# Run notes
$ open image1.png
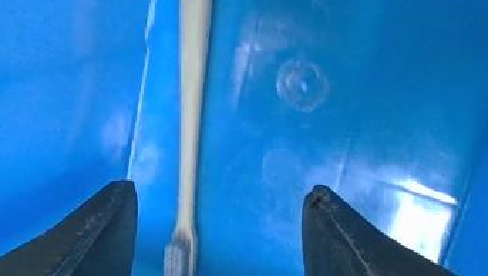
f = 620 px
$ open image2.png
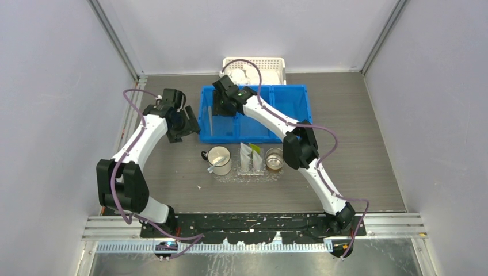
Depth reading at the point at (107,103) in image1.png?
21.7 cm.
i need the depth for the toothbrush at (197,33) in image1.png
The toothbrush at (197,33) in image1.png sits about 21.9 cm away.
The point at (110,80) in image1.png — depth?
About 21.4 cm from the camera.
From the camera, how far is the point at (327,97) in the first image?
Depth: 21.6 cm.
